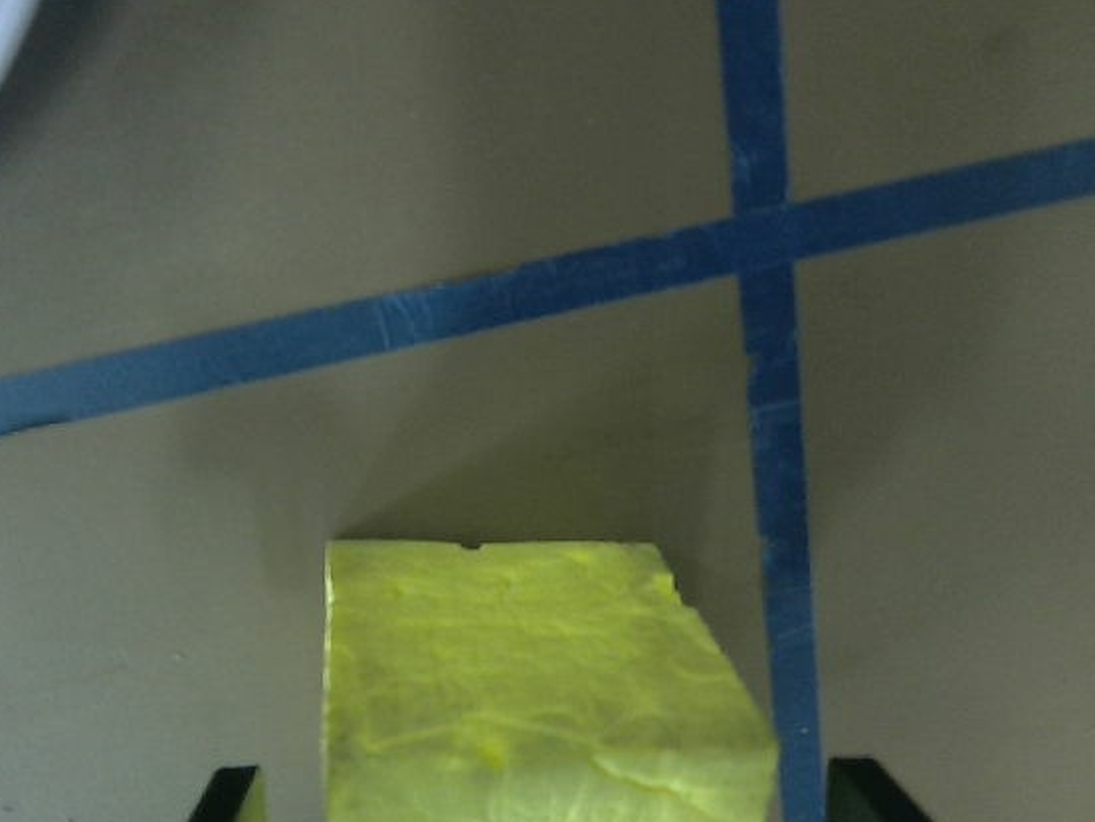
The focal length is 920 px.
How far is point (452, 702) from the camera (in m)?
0.13
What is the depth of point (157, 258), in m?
0.15
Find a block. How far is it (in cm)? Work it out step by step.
Position in the image: (551, 753)
Endpoints: (325, 733), (771, 733)
Size in the image = 771 − 325 = 446 px
Real size ≈ 5.9 cm
Distance from the camera = focal length × real size / size in the image = 920 × 5.9 / 446 = 12.2 cm
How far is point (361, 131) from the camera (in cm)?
14.3
